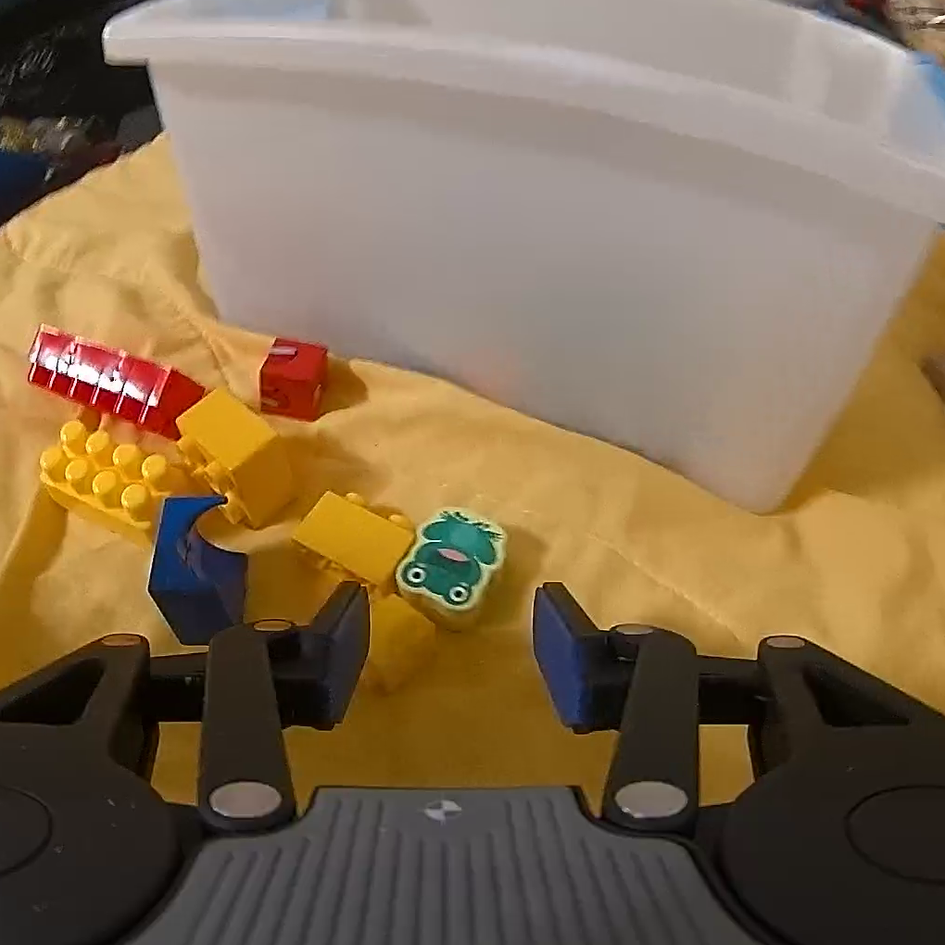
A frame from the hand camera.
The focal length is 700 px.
What's the end-to-end length of the small yellow block at x=227, y=443? Reply in plain English.
The overall length of the small yellow block at x=227, y=443 works out to 4.1 centimeters.
Does a 1 centimeter opening suffice to grasp the red block at x=294, y=371 across its width? Write 1 for yes and 0 for no.
0
1.3 centimeters wide hole, the small yellow block at x=227, y=443 pass or not
Write 1 for yes and 0 for no.
0
Give me the range from the camera to the small yellow block at x=227, y=443. Reply in plain English.
The z-distance from the camera to the small yellow block at x=227, y=443 is 19.2 centimeters.
What's the camera depth reading for the red block at x=294, y=371? Reply in plain English.
The z-distance from the camera to the red block at x=294, y=371 is 22.5 centimeters.
distance camera the translucent white bin at x=644, y=208
Reply in plain English.
Along the camera's viewing axis, the translucent white bin at x=644, y=208 is 15.4 centimeters out.
